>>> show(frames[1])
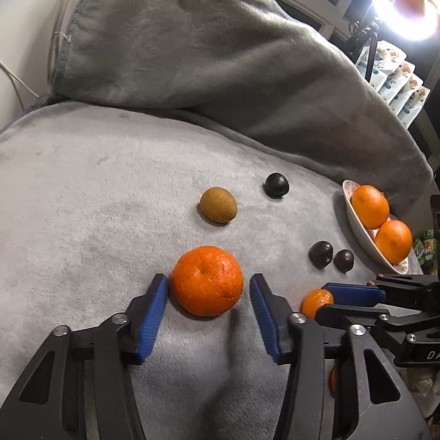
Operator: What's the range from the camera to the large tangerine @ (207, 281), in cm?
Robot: 10 cm
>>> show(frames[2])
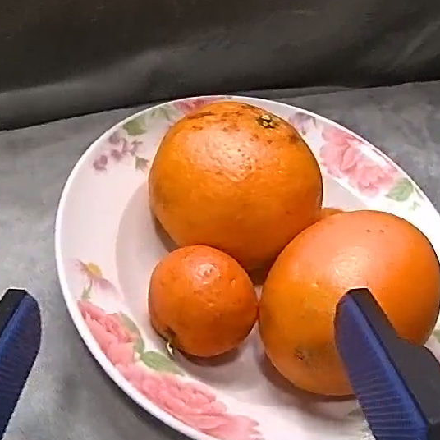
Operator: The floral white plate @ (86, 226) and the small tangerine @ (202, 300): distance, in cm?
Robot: 6 cm
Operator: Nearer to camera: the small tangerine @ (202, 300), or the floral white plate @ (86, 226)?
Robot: The small tangerine
